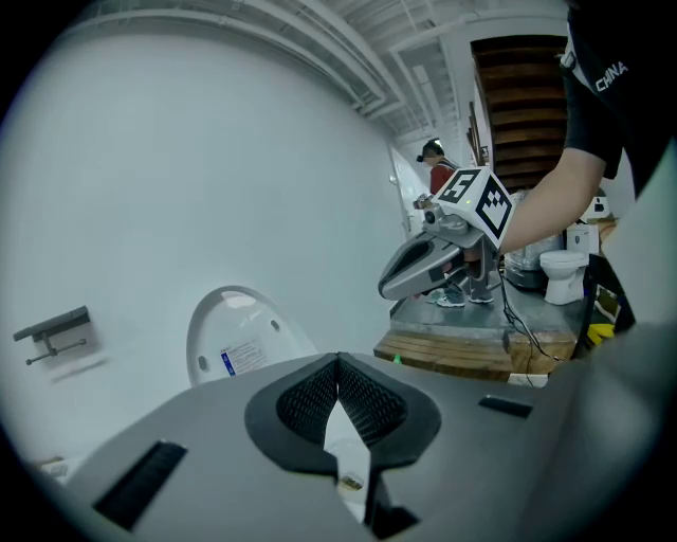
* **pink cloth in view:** false
* **depth to the surface at x=359, y=152 (millimeters):** 1295
* **estimated depth of the upright lid seen at x=238, y=339 (millimeters):** 452
* **the surface at x=468, y=318 depth from viewpoint (millimeters):** 1195
